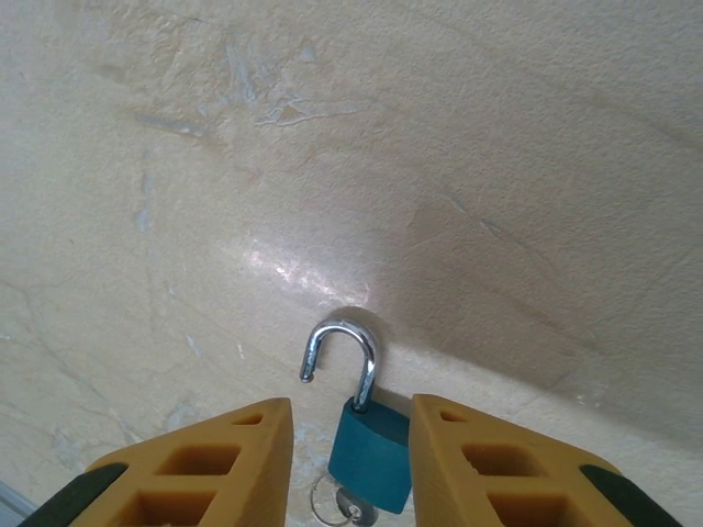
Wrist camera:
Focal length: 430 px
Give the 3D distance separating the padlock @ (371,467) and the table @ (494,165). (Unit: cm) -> Around 8.3 centimetres.
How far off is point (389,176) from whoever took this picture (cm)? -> Around 10.2 centimetres.
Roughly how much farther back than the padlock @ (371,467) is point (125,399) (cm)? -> Around 5.1 centimetres.
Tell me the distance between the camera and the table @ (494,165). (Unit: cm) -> Around 9.3 centimetres.
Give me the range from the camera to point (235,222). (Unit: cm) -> Around 12.3 centimetres.
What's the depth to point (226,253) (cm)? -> Around 12.7 centimetres.
